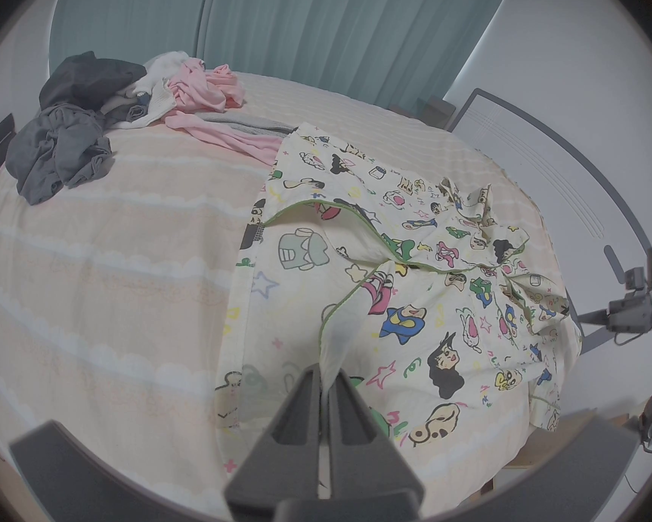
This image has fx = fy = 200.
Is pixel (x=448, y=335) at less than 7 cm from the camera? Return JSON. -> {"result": false}
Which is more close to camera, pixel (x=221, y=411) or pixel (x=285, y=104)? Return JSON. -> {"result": "pixel (x=221, y=411)"}
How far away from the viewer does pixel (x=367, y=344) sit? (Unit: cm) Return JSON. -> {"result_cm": 14.0}
